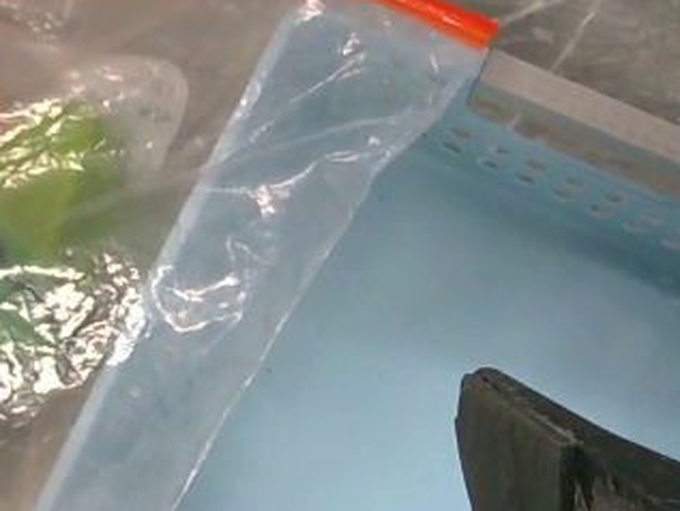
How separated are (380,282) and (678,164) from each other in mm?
120

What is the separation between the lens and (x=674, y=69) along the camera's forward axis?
364 mm

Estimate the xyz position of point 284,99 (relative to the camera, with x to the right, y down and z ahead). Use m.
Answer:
(-0.019, -0.051, 0.281)

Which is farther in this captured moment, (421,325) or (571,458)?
(421,325)

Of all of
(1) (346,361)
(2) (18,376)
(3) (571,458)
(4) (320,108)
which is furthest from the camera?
(1) (346,361)

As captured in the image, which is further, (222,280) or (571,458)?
(222,280)

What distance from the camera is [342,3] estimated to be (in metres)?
0.278

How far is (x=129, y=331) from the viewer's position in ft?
0.856

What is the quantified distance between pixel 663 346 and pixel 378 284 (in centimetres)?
11.3

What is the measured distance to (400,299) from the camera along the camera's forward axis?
0.344 meters

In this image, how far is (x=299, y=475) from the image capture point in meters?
0.332

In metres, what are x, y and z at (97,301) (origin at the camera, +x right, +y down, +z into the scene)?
(-0.079, 0.015, 0.269)

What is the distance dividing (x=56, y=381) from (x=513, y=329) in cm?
17.9

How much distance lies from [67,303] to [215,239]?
5.3cm

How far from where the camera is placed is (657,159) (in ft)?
0.899

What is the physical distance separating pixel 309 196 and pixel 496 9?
0.137m

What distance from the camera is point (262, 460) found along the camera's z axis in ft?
1.090

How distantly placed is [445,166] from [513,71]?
76 mm

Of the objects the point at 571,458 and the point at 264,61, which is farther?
the point at 264,61

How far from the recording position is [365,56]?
287 millimetres

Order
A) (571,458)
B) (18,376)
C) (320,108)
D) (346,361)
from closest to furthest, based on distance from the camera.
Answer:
(571,458) < (18,376) < (320,108) < (346,361)

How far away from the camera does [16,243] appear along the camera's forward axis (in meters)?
0.266

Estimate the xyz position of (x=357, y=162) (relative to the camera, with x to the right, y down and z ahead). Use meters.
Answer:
(0.005, -0.032, 0.295)
